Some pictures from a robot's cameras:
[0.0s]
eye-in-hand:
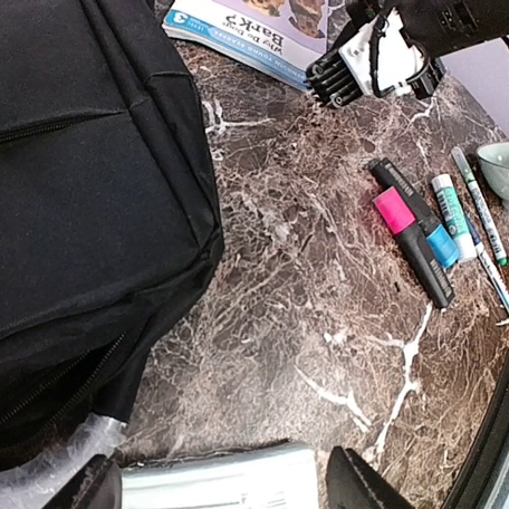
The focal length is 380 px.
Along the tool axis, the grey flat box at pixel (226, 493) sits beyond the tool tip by 50 mm.
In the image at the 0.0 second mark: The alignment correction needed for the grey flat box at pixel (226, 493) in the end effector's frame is 3 mm right and 90 mm down.
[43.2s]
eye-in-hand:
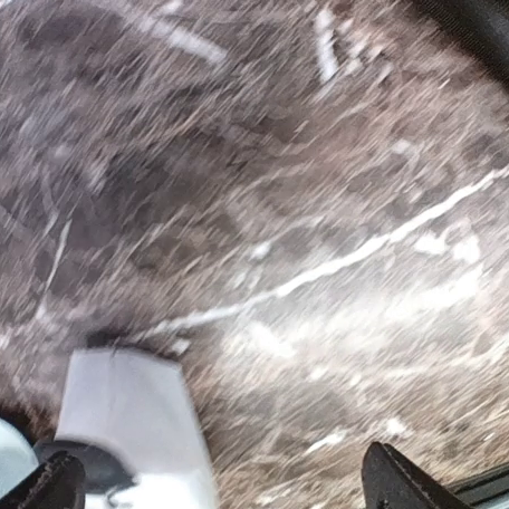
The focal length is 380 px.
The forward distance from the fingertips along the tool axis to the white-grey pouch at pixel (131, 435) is 55 mm.
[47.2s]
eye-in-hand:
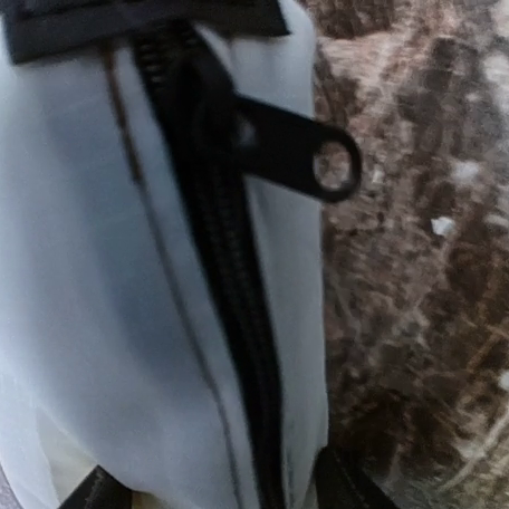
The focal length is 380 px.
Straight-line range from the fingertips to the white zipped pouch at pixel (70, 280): 64 mm.
